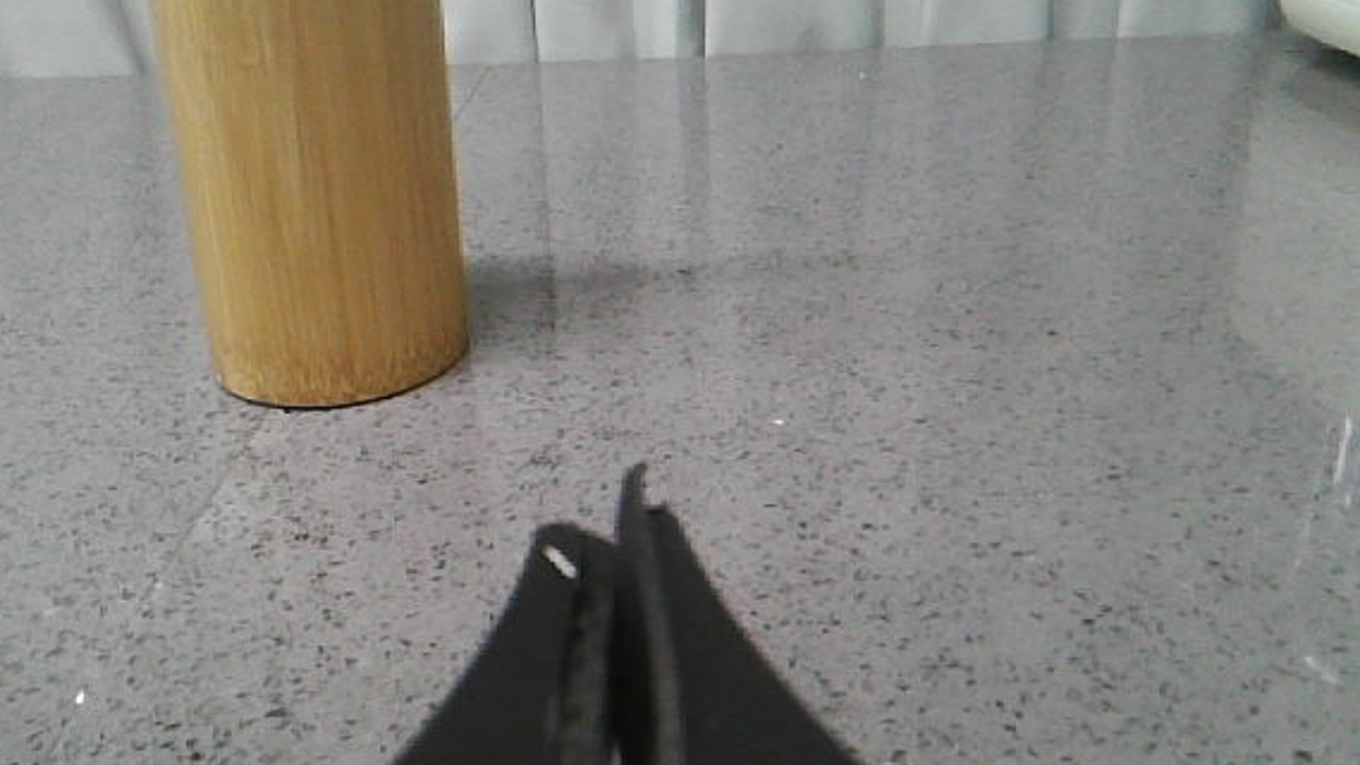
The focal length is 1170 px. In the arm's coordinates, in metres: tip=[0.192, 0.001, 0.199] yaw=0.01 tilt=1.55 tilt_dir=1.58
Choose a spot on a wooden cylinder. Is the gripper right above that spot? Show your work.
Wooden cylinder: pixel (295, 27)
Going straight down, the gripper lands: below the picture
Error right in the picture ≈ -0.078 m
Error up in the picture ≈ 0.209 m
Picture right, in the arm's axes = (cos(yaw), sin(yaw)) = (cos(0.01), sin(0.01)) = (1.000, 0.010)
Picture up, in the arm's axes = (-sin(yaw), cos(yaw)) = (-0.010, 1.000)
Move = error right × picture right + error up × picture up = -0.078 × (1.000, 0.010) + 0.209 × (-0.010, 1.000) = (-0.080, 0.208) m
New position = tip + move = (0.192, 0.001) + (-0.080, 0.208) = (0.112, 0.209) m
Distance to move = √((-0.080)² + 0.208²) = 0.223 m
Lined up (within 0.02 m)? 0.223 ≥ 0.02, so no
